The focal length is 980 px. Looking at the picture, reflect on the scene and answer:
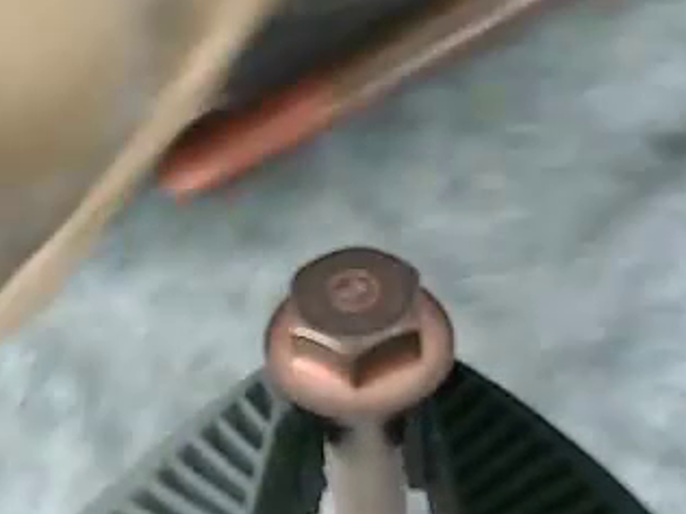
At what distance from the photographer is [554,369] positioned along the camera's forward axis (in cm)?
14.0

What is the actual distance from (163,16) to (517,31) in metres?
0.050

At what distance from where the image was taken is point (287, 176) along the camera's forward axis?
13.9cm

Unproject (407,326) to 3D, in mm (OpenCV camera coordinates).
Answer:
(7, 8, 105)

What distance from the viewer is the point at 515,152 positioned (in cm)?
13.1

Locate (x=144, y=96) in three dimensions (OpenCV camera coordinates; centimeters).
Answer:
(-2.8, -2.3, 14.3)

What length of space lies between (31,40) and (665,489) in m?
0.114

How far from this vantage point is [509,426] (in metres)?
0.106

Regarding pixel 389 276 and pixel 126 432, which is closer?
pixel 389 276

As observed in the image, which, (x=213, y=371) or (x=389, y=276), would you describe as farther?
(x=213, y=371)

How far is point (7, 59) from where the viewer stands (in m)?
0.146

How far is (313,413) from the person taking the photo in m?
0.113

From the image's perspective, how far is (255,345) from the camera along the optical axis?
146 millimetres

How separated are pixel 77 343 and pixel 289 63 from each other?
5.3 centimetres

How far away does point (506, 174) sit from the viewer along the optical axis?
133 millimetres

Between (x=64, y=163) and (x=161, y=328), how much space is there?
0.092 ft

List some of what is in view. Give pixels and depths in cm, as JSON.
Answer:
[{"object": "copper bolt", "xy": [361, 330], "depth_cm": 10.5}, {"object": "box wall", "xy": [5, 22], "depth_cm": 14.5}]
